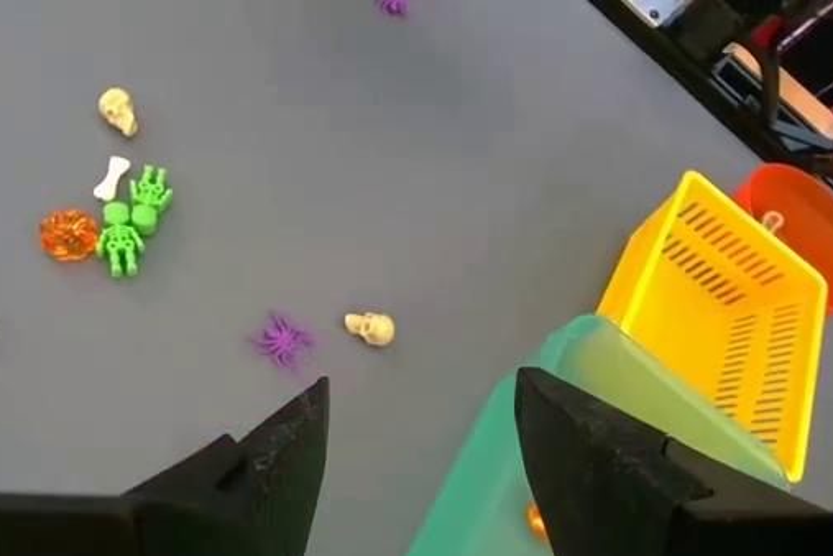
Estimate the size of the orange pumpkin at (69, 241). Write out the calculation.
Physical span ≈ 2.4 cm
Edges: (69, 209), (69, 262)
Span in pixels = 262 − 209 = 53 px
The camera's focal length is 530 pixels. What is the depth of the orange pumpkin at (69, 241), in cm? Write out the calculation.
Depth = focal length × physical span ÷ span in pixels = 530 × 2.4 ÷ 53 = 24.0 cm
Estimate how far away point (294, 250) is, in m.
0.275
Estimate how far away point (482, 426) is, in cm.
27.0
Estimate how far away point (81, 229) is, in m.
0.234
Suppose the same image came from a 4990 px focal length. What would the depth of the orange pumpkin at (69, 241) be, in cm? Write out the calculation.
Depth = focal length × physical span ÷ span in pixels = 4990 × 2.4 ÷ 53 = 226.0 cm
